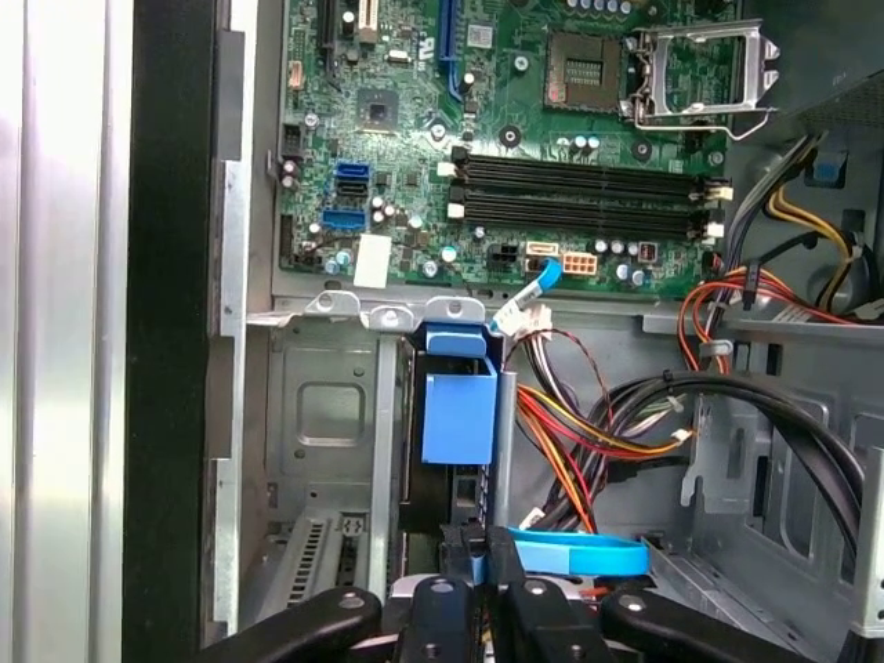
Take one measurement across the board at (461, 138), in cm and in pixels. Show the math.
Real size ≈ 24.3 cm
Opposite edges: (283, 131), (726, 150)
Size in pixels = √((726 − 283)² + (150 − 131)²) = 443 px
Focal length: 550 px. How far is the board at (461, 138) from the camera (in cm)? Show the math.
Depth = focal length × real size ÷ size in pixels = 550 × 24.3 ÷ 443 = 30.2 cm
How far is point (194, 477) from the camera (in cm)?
13.6
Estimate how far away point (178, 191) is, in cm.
13.1
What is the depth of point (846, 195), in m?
0.33
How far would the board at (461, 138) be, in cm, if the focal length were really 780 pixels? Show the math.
Depth = focal length × real size ÷ size in pixels = 780 × 24.3 ÷ 443 = 42.8 cm
